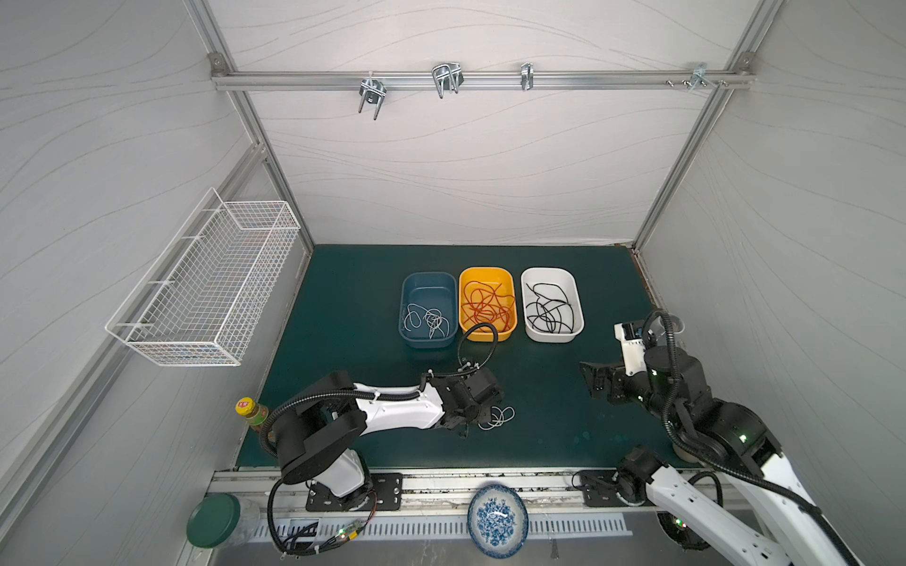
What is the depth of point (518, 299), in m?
1.019
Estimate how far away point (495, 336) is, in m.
0.715
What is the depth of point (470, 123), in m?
0.922
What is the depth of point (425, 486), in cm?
76.0
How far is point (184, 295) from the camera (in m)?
0.660
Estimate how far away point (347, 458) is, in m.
0.454
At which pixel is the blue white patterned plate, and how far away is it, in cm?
(497, 521), 71.0 cm
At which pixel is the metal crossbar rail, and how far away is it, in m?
(220, 81), 0.786 m
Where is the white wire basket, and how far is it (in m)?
(200, 303), 0.686 m
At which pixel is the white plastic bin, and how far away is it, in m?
(553, 312), 1.048 m
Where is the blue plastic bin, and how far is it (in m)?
(429, 301), 1.082 m
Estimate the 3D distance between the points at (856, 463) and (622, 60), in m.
0.843
